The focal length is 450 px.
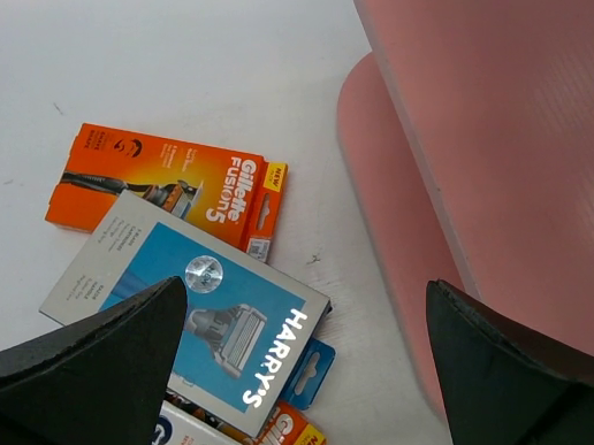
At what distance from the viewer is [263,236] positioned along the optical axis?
397 millimetres

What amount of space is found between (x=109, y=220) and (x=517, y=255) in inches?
11.72

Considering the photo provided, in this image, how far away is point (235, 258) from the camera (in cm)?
34.9

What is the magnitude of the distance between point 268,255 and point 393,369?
14.6 centimetres

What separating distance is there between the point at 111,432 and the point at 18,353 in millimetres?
27

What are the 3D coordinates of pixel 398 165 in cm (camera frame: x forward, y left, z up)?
(40.2, -9.1, 5.1)

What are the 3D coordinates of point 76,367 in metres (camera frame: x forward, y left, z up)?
(0.085, 0.041, -0.027)

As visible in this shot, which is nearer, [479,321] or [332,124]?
[479,321]

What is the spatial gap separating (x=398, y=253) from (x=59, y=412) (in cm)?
32.3

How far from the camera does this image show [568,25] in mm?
246

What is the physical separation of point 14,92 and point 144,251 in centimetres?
26.2

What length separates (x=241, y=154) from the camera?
0.416 m

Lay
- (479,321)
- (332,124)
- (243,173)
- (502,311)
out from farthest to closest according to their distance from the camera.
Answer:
(332,124)
(243,173)
(502,311)
(479,321)

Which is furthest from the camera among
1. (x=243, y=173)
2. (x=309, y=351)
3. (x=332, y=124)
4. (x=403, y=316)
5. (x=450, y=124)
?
(x=332, y=124)

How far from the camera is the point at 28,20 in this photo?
50.8 cm

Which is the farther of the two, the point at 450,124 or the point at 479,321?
the point at 450,124

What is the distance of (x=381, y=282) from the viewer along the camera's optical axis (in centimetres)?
39.5

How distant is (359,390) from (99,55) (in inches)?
16.72

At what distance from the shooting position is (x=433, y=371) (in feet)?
1.147

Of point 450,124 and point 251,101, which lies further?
point 251,101

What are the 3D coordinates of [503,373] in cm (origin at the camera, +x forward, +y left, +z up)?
(8.4, -4.0, -2.9)

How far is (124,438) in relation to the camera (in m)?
0.105

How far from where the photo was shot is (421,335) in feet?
1.167
